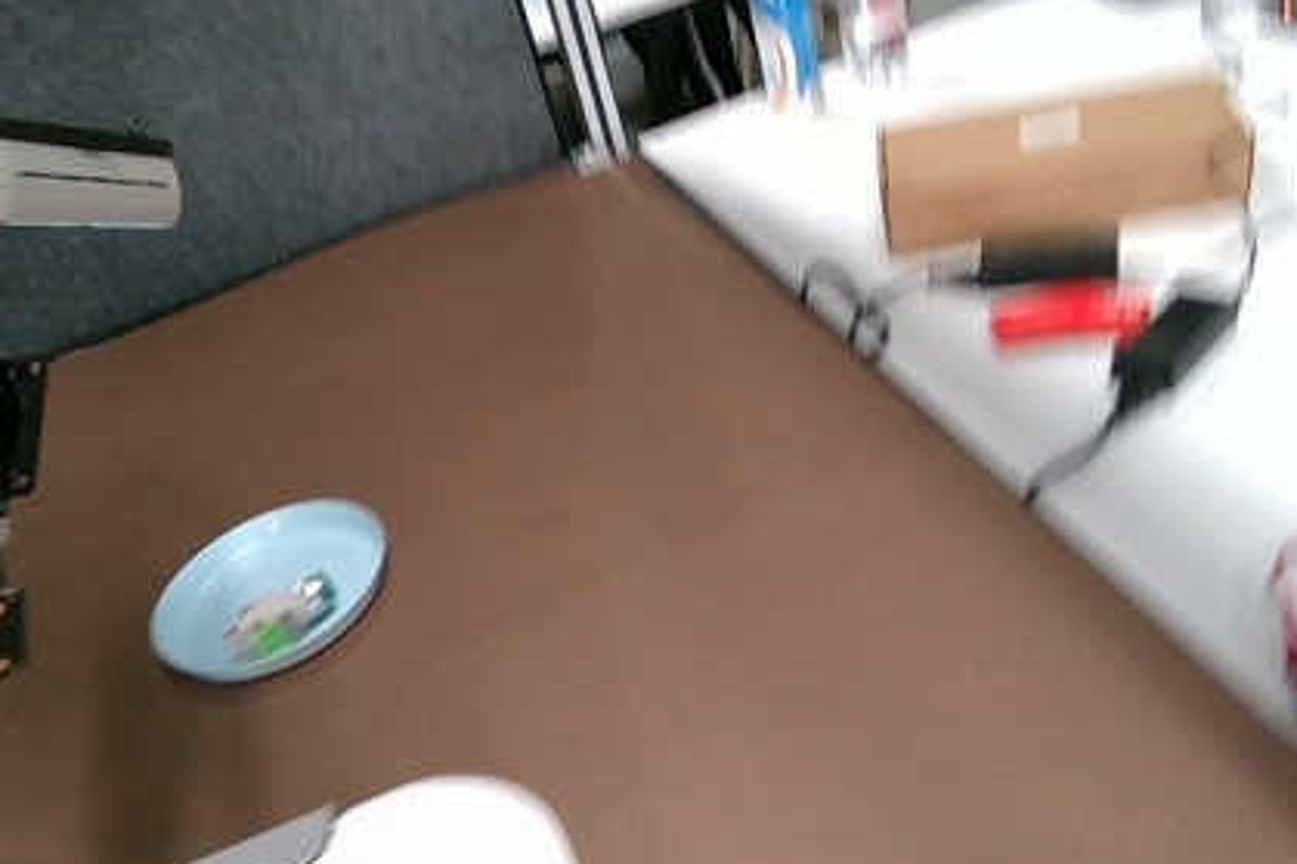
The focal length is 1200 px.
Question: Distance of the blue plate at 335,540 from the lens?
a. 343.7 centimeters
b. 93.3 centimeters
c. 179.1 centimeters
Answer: b. 93.3 centimeters

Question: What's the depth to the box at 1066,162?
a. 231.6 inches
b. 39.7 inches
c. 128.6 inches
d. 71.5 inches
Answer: b. 39.7 inches

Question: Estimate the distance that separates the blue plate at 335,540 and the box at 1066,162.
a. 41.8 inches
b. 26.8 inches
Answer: b. 26.8 inches

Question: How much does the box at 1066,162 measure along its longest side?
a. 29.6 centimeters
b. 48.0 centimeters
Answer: a. 29.6 centimeters

